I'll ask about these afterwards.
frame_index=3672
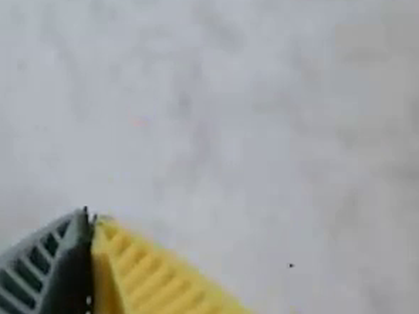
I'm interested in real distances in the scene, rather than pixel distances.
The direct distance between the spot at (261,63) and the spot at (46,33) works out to 6.6cm.
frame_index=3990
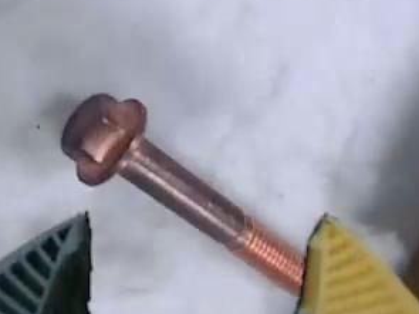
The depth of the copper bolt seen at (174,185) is 14.3cm.
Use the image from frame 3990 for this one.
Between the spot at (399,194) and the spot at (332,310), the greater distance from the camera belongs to the spot at (399,194).
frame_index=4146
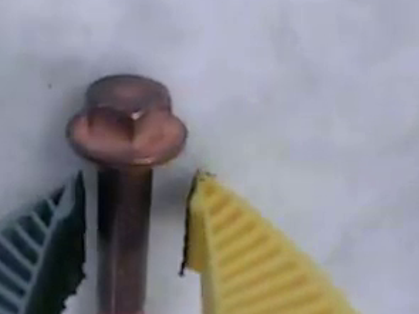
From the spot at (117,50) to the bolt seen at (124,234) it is 3.4cm.
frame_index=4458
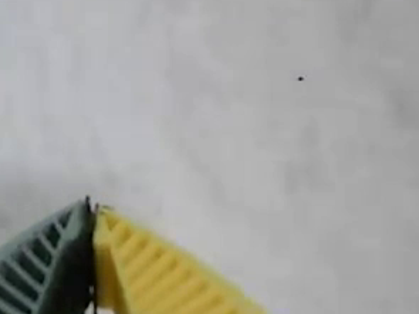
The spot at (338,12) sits 15.0cm from the camera.
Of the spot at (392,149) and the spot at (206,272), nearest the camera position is the spot at (206,272).
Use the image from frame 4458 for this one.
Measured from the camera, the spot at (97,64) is 14.8cm away.
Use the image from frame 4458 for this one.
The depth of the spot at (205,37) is 14.9cm.
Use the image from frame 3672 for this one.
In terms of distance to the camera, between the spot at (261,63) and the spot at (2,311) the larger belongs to the spot at (261,63).
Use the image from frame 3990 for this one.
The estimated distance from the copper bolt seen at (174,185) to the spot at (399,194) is 6.8cm.
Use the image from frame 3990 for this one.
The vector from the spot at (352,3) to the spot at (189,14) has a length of 4.2cm.
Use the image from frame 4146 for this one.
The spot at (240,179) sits 12.8cm from the camera.
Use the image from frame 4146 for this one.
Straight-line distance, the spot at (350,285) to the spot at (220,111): 4.7cm.
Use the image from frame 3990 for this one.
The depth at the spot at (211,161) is 15.5cm.
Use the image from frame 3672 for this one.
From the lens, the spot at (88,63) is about 18.7cm away.
